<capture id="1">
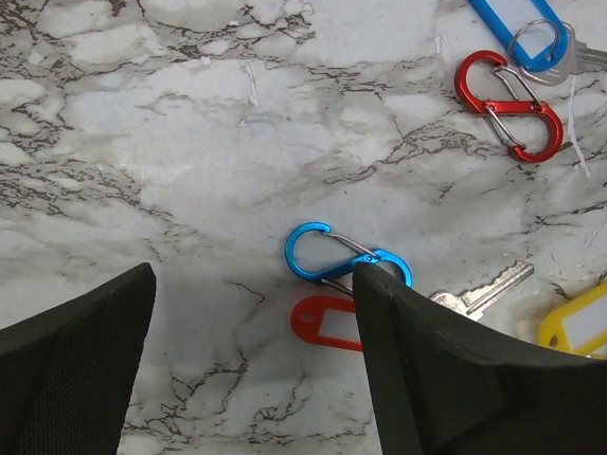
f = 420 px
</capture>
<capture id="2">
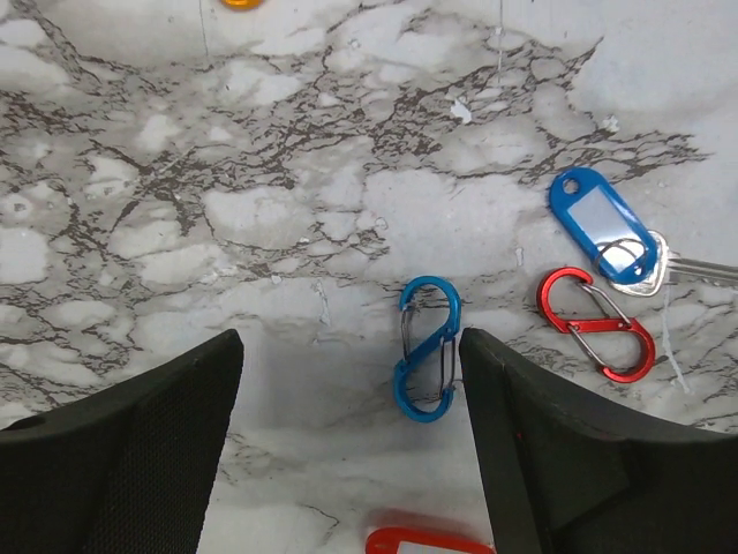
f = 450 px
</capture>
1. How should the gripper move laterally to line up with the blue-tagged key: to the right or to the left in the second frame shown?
Right.
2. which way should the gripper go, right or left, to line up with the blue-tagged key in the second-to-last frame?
Right.
